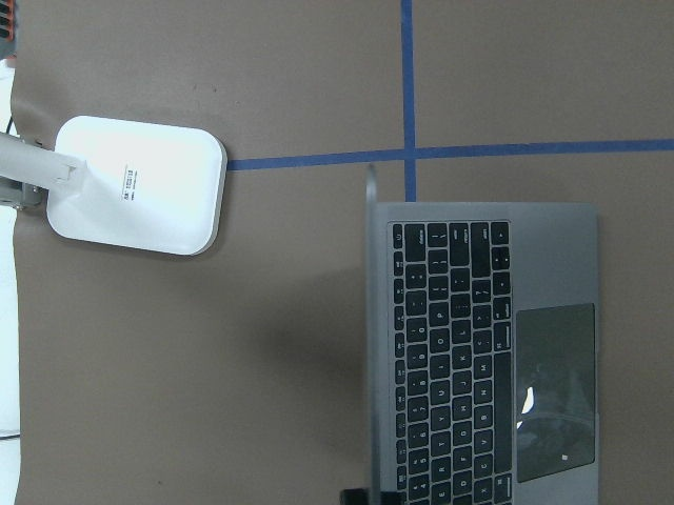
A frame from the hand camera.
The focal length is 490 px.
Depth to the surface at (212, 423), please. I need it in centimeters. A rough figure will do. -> It's roughly 47 cm from the lens.
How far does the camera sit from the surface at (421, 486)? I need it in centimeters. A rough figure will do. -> It's about 38 cm away.
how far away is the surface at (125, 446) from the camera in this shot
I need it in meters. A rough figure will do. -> 0.48 m, roughly.
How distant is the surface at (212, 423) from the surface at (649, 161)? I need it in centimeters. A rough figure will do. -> It's about 47 cm.
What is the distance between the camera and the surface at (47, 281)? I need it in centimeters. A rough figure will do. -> 50 cm from the camera.
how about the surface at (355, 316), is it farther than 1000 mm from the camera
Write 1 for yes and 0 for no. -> 0
